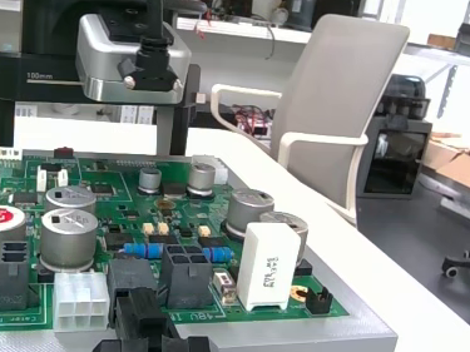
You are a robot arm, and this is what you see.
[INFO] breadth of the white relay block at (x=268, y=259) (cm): 1.8
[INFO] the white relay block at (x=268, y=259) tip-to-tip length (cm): 2.7
